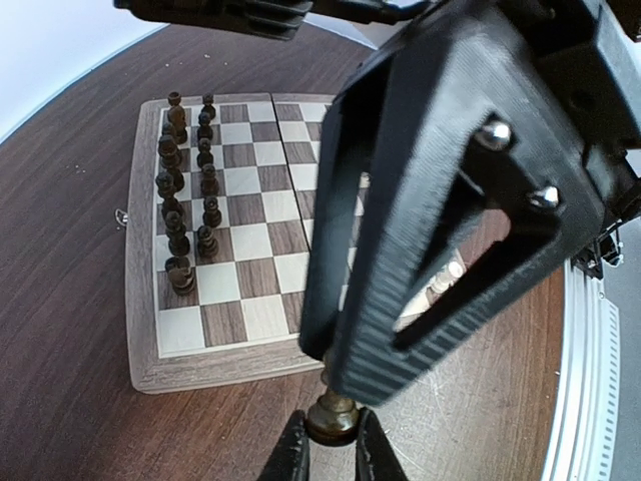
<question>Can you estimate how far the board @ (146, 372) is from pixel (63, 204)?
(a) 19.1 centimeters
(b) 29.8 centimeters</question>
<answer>(a) 19.1 centimeters</answer>
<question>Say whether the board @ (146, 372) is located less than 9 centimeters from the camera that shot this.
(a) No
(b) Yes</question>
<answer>(a) No</answer>
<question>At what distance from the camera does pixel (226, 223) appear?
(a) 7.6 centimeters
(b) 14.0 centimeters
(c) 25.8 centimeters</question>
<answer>(c) 25.8 centimeters</answer>
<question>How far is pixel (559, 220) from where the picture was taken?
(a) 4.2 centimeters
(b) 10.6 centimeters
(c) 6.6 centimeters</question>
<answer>(c) 6.6 centimeters</answer>
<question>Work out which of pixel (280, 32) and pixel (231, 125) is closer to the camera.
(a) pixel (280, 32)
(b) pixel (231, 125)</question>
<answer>(a) pixel (280, 32)</answer>
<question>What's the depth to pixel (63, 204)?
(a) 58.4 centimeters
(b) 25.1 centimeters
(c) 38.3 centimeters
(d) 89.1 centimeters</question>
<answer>(b) 25.1 centimeters</answer>
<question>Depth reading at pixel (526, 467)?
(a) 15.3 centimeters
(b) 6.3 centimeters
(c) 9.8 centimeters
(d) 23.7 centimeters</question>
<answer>(d) 23.7 centimeters</answer>
